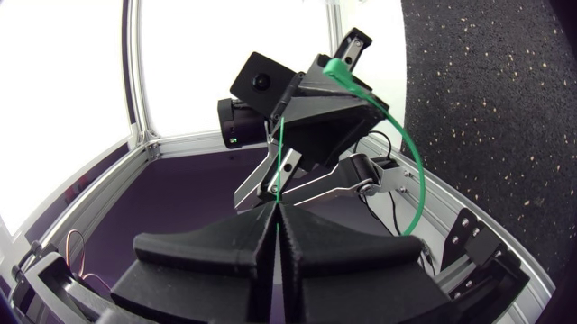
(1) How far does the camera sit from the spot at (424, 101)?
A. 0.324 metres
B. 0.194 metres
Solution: A
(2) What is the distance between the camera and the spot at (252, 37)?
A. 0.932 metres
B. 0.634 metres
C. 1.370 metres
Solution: B
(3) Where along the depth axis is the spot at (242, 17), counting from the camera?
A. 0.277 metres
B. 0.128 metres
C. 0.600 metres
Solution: C
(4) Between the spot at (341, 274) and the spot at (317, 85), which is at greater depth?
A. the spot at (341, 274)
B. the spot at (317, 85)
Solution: B
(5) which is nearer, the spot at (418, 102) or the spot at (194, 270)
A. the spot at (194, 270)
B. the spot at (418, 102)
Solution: A
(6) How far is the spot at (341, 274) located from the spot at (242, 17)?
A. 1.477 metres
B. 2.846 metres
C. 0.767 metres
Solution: C
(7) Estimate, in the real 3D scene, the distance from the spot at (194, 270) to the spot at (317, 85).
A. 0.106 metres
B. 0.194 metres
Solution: A
